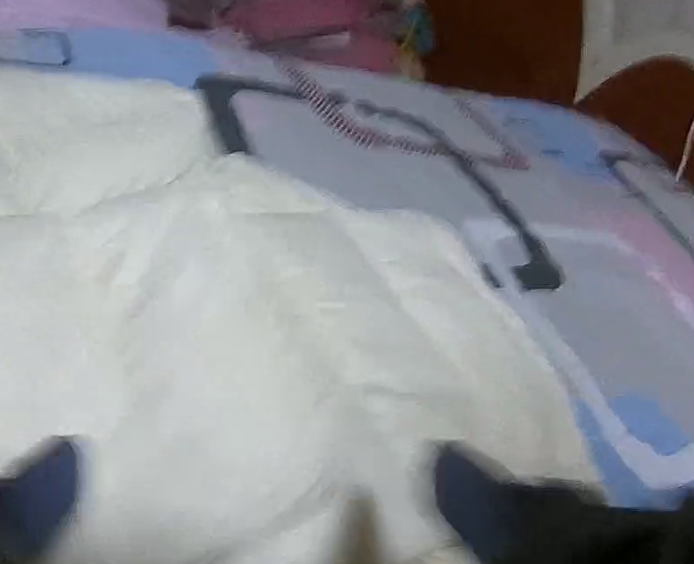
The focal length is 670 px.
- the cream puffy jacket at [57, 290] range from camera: 23.8 cm
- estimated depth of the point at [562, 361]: 39.6 cm
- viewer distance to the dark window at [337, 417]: Can't see any dark window
